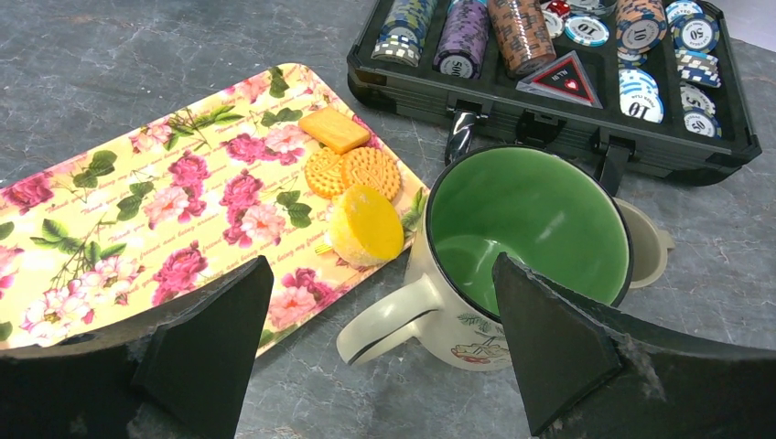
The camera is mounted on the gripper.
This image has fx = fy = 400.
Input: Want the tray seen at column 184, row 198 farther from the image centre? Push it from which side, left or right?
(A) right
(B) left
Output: A
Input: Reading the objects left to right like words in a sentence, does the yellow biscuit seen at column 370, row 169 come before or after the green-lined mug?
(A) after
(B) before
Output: B
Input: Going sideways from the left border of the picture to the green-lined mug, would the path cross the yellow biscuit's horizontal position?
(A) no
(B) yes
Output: B
